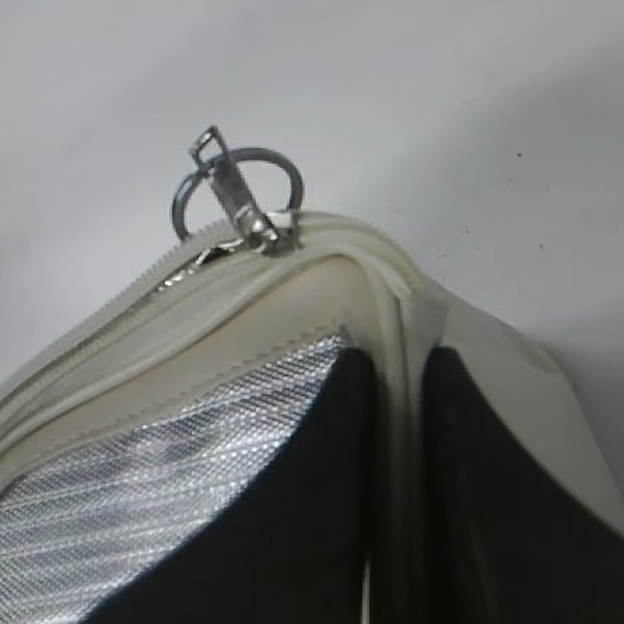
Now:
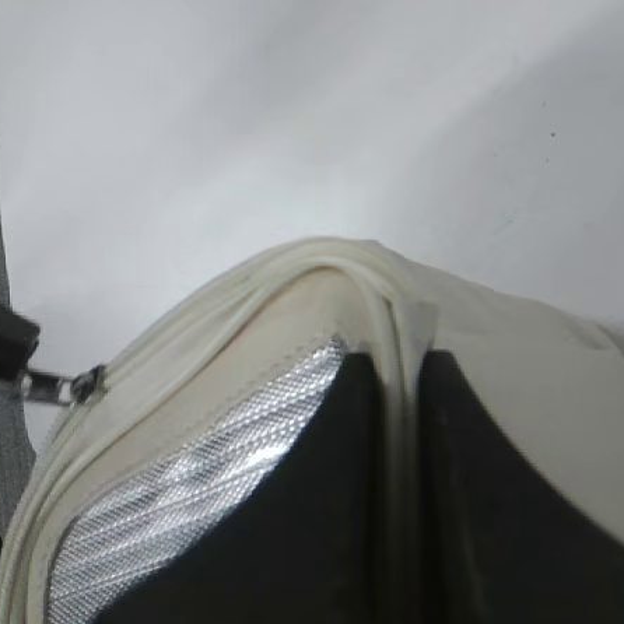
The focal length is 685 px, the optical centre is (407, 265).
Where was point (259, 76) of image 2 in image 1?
[245, 41]
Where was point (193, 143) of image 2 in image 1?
[162, 97]
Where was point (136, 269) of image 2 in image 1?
[78, 217]
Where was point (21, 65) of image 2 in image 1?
out of view
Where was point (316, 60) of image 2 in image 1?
[309, 37]
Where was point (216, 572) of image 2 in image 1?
on the gripper
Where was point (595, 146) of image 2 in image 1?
[581, 174]
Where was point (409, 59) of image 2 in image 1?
[406, 55]
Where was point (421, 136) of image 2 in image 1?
[408, 134]
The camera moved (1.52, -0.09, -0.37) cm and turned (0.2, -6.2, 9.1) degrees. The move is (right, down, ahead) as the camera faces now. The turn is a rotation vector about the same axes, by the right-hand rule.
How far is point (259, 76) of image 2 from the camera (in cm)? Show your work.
In image 1: (245, 41)
Lens distortion: small
With the camera's turn undone = (245, 41) rotated by (-0.2, 6.2, -9.1) degrees = (289, 70)
Disparity in x = 289 - 259 = 30 px
Pixels from centre = 289 - 407 = -118 px
Depth = (focal length * move right - pixels from centre * move ahead) / disparity = (685 * 1.52 - (-118) * (-0.37)) / 30 = (1041.2 - 43.66) / 30 = 997.54 / 30 = 33.3 cm
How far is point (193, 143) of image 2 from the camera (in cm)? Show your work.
In image 1: (162, 97)
Lens distortion: small
With the camera's turn undone = (162, 97) rotated by (-0.2, 6.2, -9.1) degrees = (220, 139)
Disparity in x = 220 - 193 = 27 px
Pixels from centre = 220 - 407 = -187 px
Depth = (focal length * move right - pixels from centre * move ahead) / disparity = (685 * 1.52 - (-187) * (-0.37)) / 27 = (1041.2 - 69.19) / 27 = 972.01 / 27 = 36.0 cm
